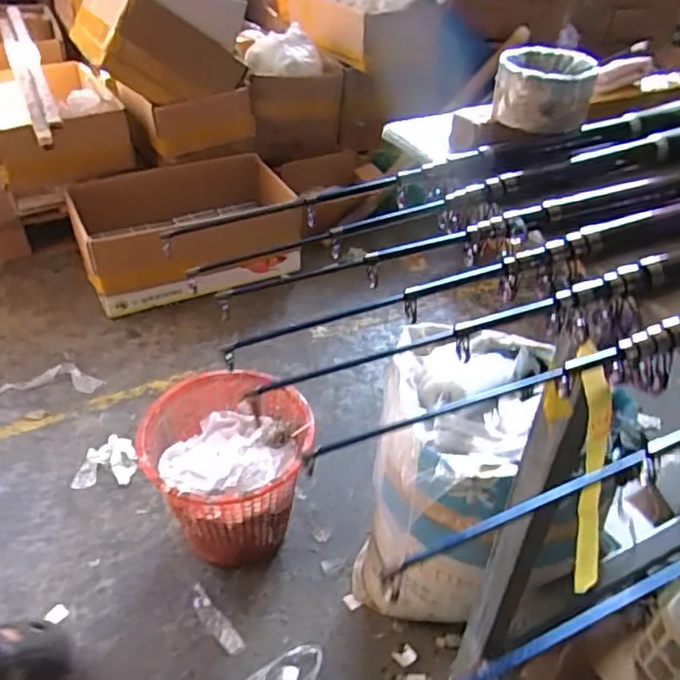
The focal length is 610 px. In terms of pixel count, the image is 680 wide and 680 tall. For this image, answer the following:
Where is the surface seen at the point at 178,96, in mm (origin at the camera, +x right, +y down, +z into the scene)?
(-441, -665, 1675)

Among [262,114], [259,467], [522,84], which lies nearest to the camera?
[522,84]

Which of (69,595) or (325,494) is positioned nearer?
(69,595)

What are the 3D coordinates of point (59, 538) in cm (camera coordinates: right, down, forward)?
(-52.0, 36.8, 113.9)

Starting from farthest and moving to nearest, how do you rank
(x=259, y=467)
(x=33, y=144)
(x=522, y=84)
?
1. (x=33, y=144)
2. (x=259, y=467)
3. (x=522, y=84)

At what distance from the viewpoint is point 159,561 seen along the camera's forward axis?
1106 mm

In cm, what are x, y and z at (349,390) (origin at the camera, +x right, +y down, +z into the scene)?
(2.3, 11.8, 144.5)

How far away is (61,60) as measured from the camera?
2003 mm

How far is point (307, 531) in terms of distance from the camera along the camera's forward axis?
3.816ft

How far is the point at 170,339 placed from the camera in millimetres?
1604

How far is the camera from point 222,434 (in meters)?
1.12

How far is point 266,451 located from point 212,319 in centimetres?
63.8

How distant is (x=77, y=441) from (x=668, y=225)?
1221 mm

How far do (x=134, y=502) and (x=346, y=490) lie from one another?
419 millimetres

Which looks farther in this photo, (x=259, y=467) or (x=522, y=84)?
(x=259, y=467)

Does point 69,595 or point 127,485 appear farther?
point 127,485

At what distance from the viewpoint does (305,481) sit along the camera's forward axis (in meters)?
1.27

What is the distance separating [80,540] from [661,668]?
96.5cm

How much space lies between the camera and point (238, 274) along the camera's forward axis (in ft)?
5.40

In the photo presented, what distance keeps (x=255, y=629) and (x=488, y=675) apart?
40.1 cm

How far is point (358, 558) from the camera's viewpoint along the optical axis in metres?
1.12

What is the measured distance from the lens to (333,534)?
1163 mm

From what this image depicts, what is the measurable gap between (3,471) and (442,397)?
951 mm
